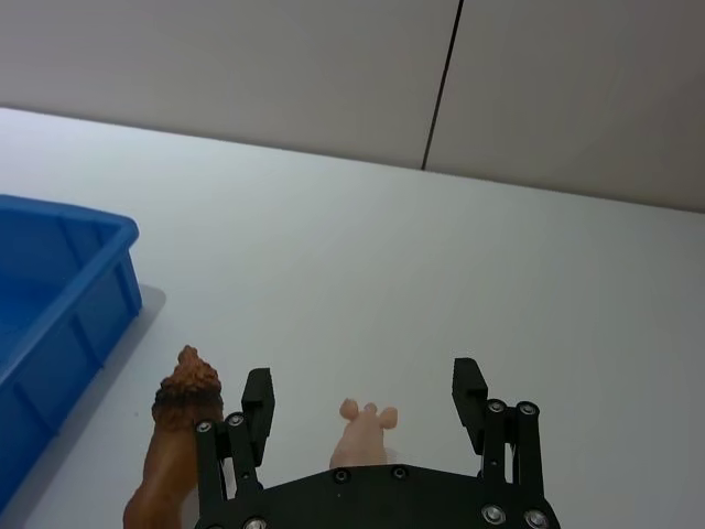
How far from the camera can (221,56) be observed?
18.67 inches

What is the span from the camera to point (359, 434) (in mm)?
262

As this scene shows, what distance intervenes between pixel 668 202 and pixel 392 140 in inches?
13.43

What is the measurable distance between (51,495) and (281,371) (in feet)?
0.454

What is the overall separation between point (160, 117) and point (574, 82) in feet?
1.554

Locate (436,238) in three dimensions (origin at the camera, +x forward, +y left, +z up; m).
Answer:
(0.427, -0.085, 0.026)

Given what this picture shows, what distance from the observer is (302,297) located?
13.85 inches

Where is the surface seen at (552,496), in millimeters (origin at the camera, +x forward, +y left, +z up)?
(247, -116, -133)

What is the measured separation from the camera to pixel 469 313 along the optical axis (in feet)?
1.171

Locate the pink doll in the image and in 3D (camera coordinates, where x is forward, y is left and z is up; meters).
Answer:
[362,435], at (0.262, -0.008, -0.103)

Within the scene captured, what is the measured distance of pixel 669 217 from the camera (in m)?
0.501

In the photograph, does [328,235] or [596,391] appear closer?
[596,391]

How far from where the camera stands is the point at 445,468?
255mm

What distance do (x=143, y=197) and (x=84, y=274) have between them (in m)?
0.202

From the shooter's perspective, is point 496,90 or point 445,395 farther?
point 496,90

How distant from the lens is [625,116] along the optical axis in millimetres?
462

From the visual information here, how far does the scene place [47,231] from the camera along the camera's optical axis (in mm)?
293

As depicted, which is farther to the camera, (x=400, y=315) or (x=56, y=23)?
(x=56, y=23)
